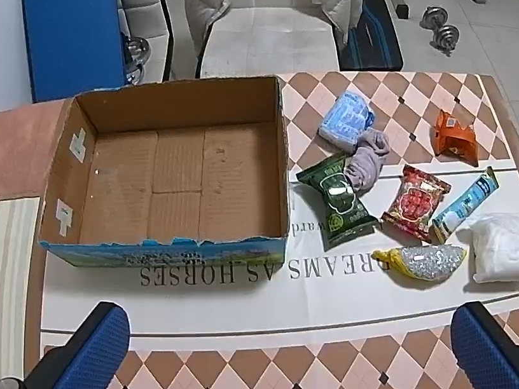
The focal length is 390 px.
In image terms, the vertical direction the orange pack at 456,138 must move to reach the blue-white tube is down.
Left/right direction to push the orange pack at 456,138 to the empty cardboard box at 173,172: left.
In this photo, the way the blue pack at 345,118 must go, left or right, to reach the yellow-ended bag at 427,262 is right.
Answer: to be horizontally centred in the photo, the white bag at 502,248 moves left.
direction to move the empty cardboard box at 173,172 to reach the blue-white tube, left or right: right
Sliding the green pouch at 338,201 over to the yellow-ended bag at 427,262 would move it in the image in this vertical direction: down.
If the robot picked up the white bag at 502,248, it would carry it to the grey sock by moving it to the left in the frame.
